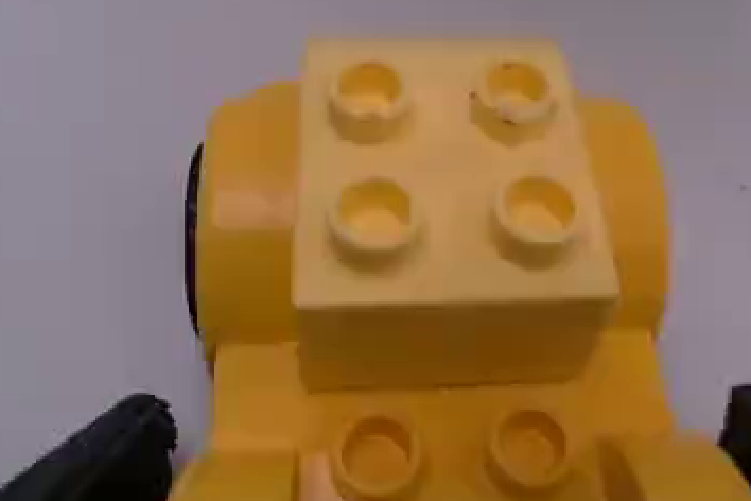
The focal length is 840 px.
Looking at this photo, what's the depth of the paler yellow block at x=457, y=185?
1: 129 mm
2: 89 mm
2: 89 mm
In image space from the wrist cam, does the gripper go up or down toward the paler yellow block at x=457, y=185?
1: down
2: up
2: up
